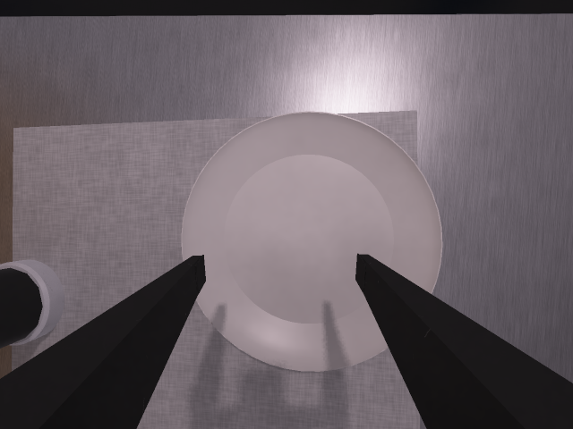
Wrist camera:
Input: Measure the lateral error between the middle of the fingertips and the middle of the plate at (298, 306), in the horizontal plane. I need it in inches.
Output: 0.5 inches
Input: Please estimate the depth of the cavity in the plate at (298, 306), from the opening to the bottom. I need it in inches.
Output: 0.9 inches
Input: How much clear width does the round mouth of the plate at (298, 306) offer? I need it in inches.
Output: 9.3 inches
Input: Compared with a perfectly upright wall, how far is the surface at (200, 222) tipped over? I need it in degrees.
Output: 58°
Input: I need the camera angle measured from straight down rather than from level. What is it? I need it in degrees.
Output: 6°
